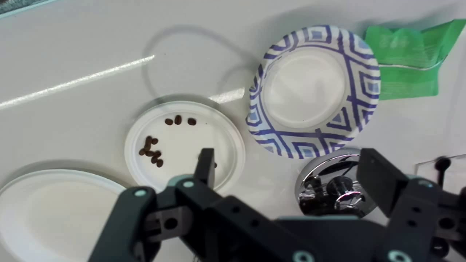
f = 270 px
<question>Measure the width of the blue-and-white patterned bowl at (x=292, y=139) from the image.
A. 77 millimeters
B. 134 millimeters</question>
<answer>B</answer>
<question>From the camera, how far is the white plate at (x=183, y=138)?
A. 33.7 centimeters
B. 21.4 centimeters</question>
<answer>A</answer>
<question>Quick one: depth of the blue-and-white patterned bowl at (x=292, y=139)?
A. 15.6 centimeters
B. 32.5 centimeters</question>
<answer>B</answer>
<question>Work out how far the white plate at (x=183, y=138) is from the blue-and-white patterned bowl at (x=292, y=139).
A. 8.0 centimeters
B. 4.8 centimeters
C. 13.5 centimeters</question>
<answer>C</answer>
